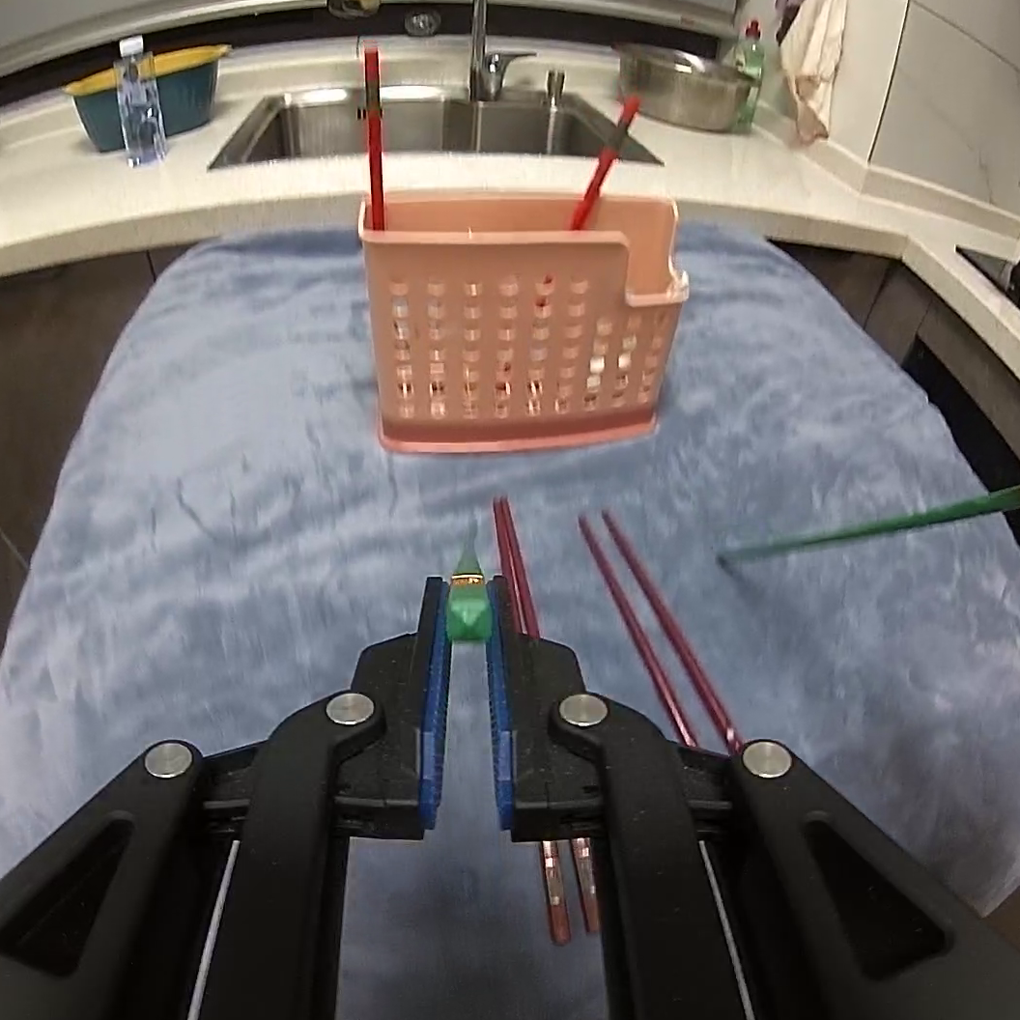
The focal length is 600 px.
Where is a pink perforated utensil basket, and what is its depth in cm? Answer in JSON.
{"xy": [515, 334], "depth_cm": 32.1}
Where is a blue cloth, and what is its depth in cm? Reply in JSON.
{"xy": [235, 489], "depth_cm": 34.4}
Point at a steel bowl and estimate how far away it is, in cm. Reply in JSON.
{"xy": [684, 83], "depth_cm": 79.9}
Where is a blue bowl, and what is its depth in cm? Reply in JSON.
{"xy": [190, 97], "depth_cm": 70.7}
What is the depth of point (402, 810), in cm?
6.1
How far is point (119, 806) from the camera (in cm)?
5.0
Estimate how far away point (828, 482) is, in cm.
35.7
